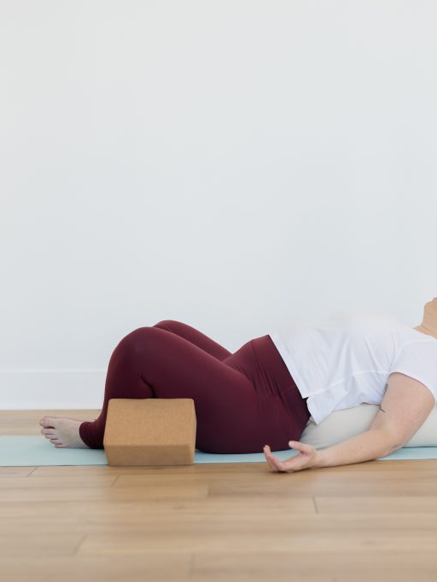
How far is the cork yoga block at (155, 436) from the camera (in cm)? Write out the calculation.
Opposite edges: (104, 432), (196, 432)
Physical span ~ 27.4 cm
Apparent span = 196 - 104 = 92 px
Focal length ~ 780 px
Distance = focal length * physical span / apparent span = 780 * 27.4 / 92 = 232.3 cm
